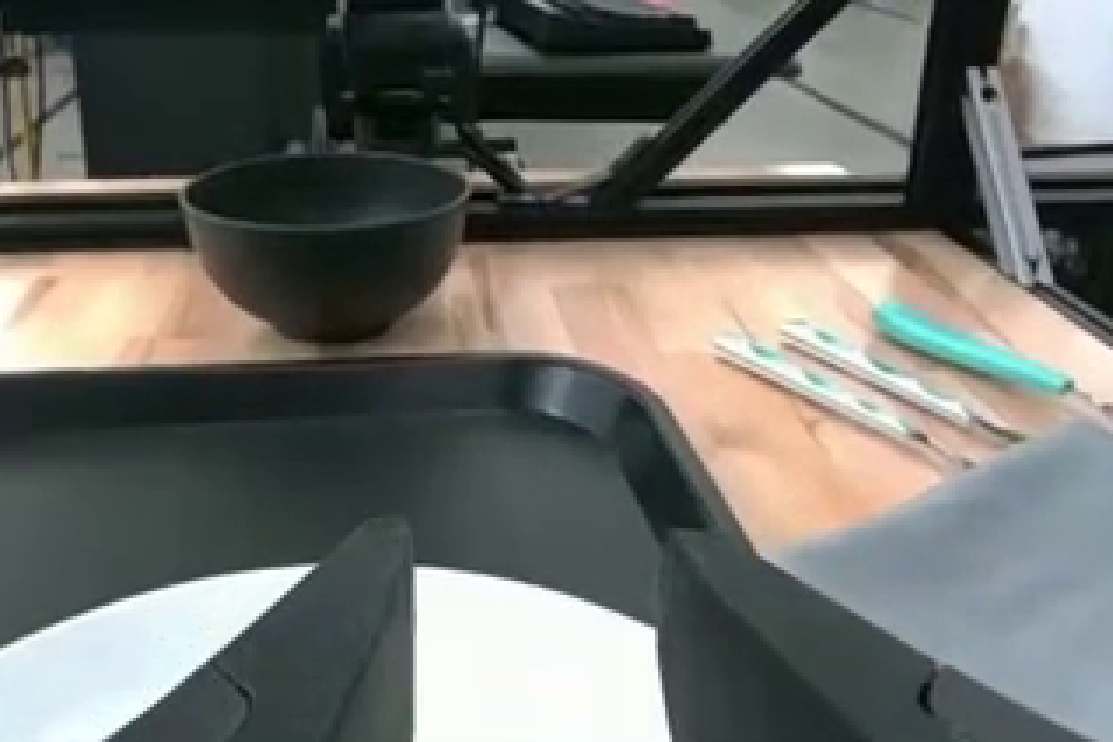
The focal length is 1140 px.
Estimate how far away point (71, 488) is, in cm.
46.4
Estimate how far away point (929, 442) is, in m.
0.49
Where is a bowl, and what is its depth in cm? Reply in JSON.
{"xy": [327, 232], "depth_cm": 53.2}
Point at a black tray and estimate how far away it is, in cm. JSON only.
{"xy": [8, 498], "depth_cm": 45.8}
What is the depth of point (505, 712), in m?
0.32
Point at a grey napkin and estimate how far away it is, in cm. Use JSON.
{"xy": [1072, 572], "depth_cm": 37.0}
